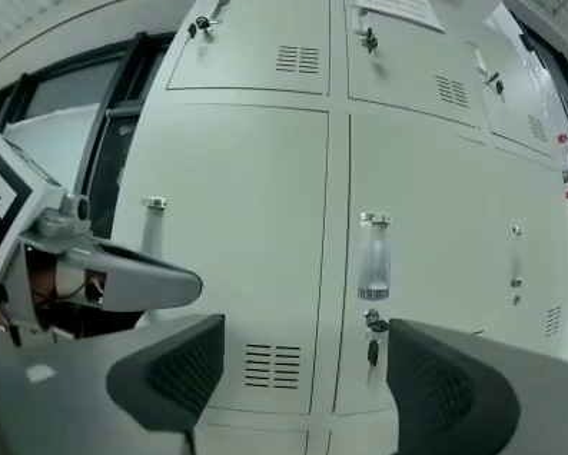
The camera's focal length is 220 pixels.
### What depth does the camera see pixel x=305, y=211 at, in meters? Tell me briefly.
The distance between the lens and pixel x=305, y=211 is 0.27 meters.

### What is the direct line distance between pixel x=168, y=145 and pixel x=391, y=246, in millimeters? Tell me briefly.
The distance separating pixel x=168, y=145 and pixel x=391, y=246 is roughly 337 millimeters.

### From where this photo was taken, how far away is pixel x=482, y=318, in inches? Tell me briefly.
Pixel x=482, y=318 has a depth from the camera of 10 inches.

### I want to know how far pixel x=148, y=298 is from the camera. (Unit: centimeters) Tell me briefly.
Pixel x=148, y=298 sits 14 centimeters from the camera.

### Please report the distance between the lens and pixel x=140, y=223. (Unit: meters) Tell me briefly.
From the viewpoint of this photo, pixel x=140, y=223 is 0.27 meters away.

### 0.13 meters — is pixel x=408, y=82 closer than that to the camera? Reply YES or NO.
NO.

